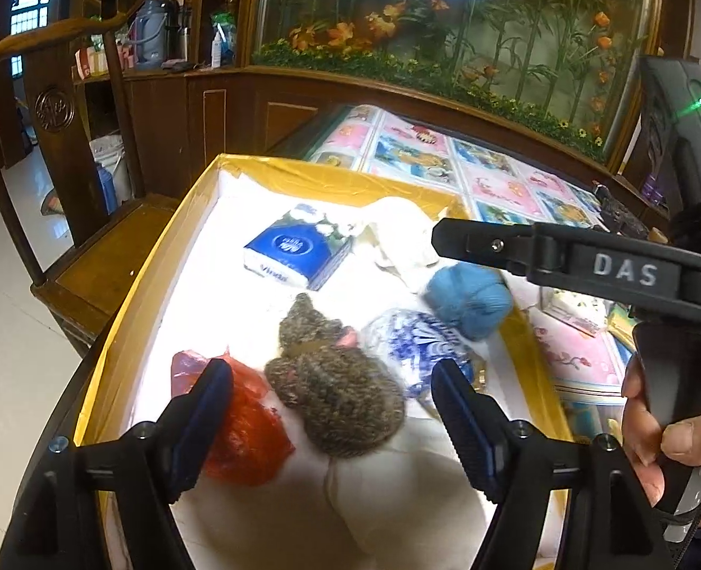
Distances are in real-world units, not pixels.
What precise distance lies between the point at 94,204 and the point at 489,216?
2.596 ft

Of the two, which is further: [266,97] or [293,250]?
[266,97]

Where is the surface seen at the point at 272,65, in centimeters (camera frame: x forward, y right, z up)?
(115.9, -33.1, 95.8)

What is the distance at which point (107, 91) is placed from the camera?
3.808ft

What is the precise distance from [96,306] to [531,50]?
5.732 ft

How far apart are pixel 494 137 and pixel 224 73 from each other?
1191 millimetres

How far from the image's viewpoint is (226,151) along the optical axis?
4.549ft

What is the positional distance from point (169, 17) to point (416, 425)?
1.760m

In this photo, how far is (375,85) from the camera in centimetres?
112.8

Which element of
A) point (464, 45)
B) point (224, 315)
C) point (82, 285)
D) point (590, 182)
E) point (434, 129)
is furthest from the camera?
point (590, 182)

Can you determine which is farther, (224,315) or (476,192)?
(476,192)

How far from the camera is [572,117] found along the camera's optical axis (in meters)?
1.130

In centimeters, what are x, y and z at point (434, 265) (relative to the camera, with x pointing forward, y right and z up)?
(27.1, 7.2, 1.6)

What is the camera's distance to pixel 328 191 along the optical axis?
0.290 meters

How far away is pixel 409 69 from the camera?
1.149 m

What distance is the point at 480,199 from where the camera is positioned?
42.6 centimetres

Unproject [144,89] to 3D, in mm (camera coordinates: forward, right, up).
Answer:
(1055, -926, 884)

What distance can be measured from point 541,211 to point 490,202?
112mm

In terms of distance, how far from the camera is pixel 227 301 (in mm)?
202

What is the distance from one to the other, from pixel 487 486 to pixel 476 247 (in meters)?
0.097

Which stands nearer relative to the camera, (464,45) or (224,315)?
(224,315)

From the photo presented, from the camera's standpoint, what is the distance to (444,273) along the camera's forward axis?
0.211 metres

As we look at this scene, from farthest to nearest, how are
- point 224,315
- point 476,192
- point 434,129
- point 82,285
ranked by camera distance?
1. point 434,129
2. point 82,285
3. point 476,192
4. point 224,315
